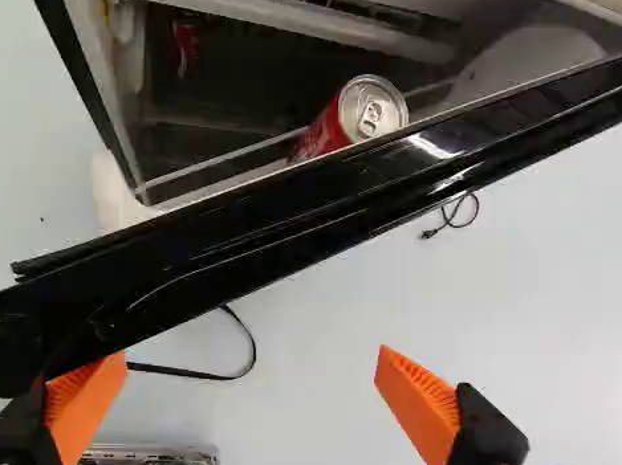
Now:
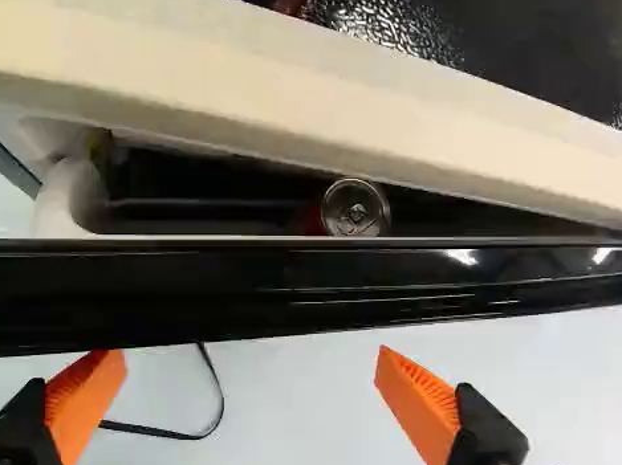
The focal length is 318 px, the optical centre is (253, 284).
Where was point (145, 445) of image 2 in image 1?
[166, 383]
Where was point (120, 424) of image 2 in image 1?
[141, 363]
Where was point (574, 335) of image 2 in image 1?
[587, 270]
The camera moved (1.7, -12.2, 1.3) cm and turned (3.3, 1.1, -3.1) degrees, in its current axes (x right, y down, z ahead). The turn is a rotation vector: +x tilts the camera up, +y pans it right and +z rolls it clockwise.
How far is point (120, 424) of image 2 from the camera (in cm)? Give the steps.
Match in image 1: (141, 363)
Lens distortion: small
With the camera's turn undone = (141, 363) rotated by (-3.3, -1.1, 3.1) degrees = (128, 377)
Shift in y = 377 - 424 = -47 px
Pixels from centre = 377 - 284 = 93 px
Depth = (focal length * move down - pixels from centre * move ahead) / shift = (318 * (-12.2) - 93 * 1.3) / (-47) = (-3879.6 - 120.9) / (-47) = -4000.5 / (-47) = 85.1 cm
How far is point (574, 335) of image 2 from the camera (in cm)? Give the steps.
Match in image 1: (587, 270)
Lens distortion: too large to triangulate
Estimated depth: about 125.8 cm
